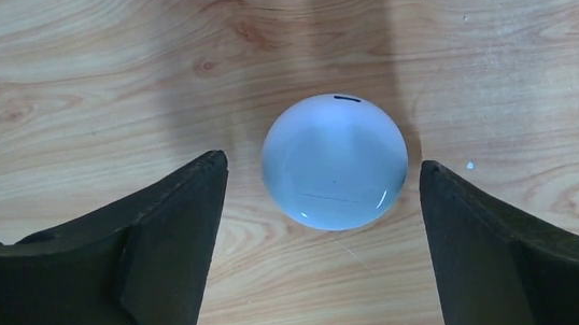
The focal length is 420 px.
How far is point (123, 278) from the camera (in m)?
0.075
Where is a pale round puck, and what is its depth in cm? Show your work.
Pixel: (336, 160)
Edges: (262, 162), (407, 162)
Size in pixels = 407 − 262 = 145 px
Real size ≈ 4.8 cm
Depth = focal length × real size ÷ size in pixels = 420 × 4.8 ÷ 145 = 13.9 cm
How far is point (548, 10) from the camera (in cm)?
13.2
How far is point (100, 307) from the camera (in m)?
0.068
